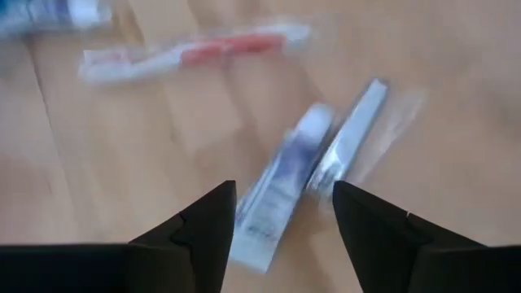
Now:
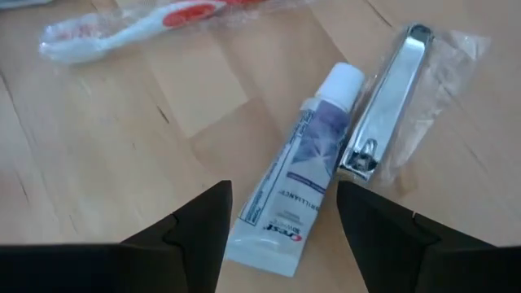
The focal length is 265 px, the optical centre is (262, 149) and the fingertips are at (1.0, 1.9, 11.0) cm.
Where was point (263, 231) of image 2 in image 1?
[246, 231]
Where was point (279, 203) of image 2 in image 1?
[260, 209]
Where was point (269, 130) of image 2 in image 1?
[256, 152]
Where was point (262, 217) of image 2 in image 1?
[246, 220]
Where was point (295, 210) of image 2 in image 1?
[272, 215]
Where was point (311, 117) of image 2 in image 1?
[290, 144]
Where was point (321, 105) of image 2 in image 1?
[299, 135]
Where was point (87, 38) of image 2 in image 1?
[117, 66]
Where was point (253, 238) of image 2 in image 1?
[238, 236]
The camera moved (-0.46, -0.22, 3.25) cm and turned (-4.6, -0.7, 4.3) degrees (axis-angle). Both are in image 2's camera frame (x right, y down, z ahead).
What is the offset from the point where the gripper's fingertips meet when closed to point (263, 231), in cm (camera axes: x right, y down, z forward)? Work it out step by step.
Match in image 1: (246, 231)
Lens distortion: small
With the camera's turn undone = (246, 231) rotated by (4.6, 0.7, -4.3) degrees = (255, 209)
Shift in y = 209 - 231 = -22 px
Pixels from centre = 209 - 149 = 60 px
Depth = (focal length × move down - pixels from centre × move ahead) / shift = (265 × (-0.22) - 60 × 3.25) / (-22) = (-58.3 - 195) / (-22) = -253.3 / (-22) = 11.5 cm
Right of the camera = (x - centre x) × depth / focal length = (263 - 262) × 11.5 / 265 = 0.0 cm
Down from the camera = (y - centre y) × depth / focal length = (231 - 149) × 11.5 / 265 = 3.6 cm
Offset = (right, down, depth) - fingertips = (0.0, 3.6, 11.5) - (1.0, 1.9, 11.0) = (-1.0, 1.7, 0.5) cm
Between the fingers? maybe
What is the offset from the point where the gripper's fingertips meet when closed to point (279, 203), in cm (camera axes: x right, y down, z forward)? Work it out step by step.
Match in image 1: (260, 209)
Lens distortion: small
With the camera's turn undone = (260, 209) rotated by (4.6, 0.7, -4.3) degrees = (267, 187)
Shift in y = 187 - 203 = -16 px
Pixels from centre = 187 - 149 = 38 px
Depth = (focal length × move down - pixels from centre × move ahead) / shift = (265 × (-0.22) - 38 × 3.25) / (-16) = (-58.3 - 123.5) / (-16) = -181.8 / (-16) = 11.4 cm
Right of the camera = (x - centre x) × depth / focal length = (279 - 262) × 11.4 / 265 = 0.7 cm
Down from the camera = (y - centre y) × depth / focal length = (203 - 149) × 11.4 / 265 = 2.3 cm
Offset = (right, down, depth) - fingertips = (0.7, 2.3, 11.4) - (1.0, 1.9, 11.0) = (-0.3, 0.4, 0.4) cm
Between the fingers? yes
